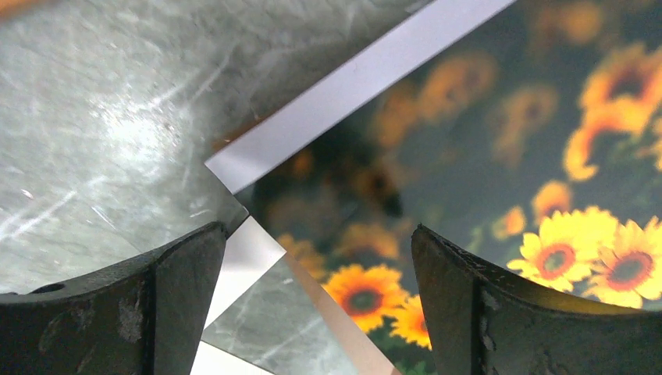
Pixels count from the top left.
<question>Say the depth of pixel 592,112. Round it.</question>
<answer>0.15 m.</answer>
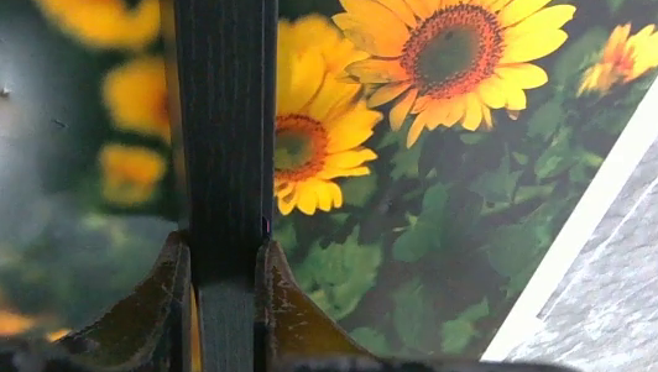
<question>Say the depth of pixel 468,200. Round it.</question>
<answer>0.20 m.</answer>
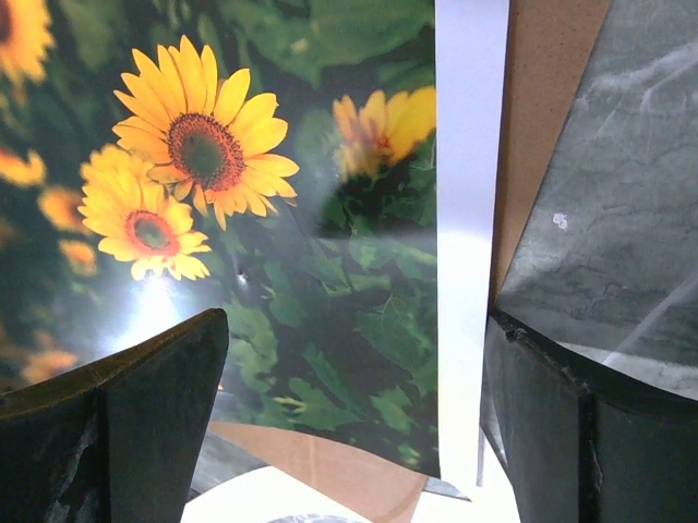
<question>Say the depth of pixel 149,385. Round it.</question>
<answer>0.10 m.</answer>
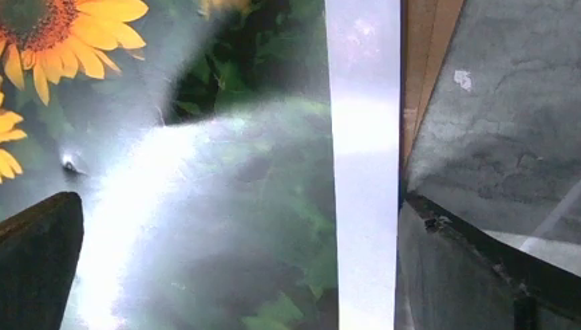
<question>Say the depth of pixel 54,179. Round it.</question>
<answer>0.17 m.</answer>
